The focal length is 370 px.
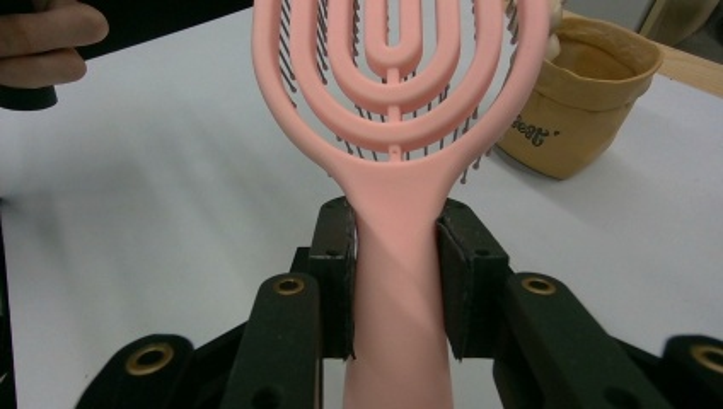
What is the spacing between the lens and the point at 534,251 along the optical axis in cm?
21.9

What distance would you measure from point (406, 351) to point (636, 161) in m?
0.262

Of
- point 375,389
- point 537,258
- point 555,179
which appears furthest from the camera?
point 555,179

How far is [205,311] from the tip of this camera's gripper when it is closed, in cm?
14.6

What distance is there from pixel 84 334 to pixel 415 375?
8.13 inches

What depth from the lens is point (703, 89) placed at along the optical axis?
316 millimetres

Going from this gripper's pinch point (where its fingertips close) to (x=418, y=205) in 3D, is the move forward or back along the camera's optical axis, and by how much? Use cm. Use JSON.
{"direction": "back", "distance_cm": 1.8}

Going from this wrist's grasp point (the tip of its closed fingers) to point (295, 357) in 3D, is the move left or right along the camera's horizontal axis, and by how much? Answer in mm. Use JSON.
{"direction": "left", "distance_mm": 18}

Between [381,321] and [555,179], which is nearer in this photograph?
[381,321]

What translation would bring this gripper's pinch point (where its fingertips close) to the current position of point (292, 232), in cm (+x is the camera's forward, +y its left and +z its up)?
(12.7, 5.3, -1.2)

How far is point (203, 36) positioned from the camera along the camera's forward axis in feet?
1.402

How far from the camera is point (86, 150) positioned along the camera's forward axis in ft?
1.002

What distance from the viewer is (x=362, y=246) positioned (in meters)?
0.094

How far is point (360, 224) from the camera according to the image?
9.5cm

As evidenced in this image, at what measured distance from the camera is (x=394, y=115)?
0.314 ft

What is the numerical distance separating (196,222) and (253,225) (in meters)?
0.040

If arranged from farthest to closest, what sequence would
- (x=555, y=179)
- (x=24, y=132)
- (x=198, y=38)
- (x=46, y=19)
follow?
(x=198, y=38) → (x=24, y=132) → (x=555, y=179) → (x=46, y=19)

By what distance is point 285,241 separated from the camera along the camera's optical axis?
0.236 meters

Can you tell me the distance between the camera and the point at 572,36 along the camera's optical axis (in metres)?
0.244

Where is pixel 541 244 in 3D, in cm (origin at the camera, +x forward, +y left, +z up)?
(22.1, -10.8, -2.4)

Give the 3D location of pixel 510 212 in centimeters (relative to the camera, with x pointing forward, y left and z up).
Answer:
(23.8, -9.6, -0.5)

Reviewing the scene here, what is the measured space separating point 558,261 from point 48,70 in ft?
0.915

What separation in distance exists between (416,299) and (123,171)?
28.5 cm

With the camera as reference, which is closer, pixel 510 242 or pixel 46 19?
pixel 46 19

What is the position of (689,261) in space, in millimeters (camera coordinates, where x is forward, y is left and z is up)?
(208, -186, -33)

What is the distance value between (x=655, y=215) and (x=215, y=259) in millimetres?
275

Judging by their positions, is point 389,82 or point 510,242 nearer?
point 389,82
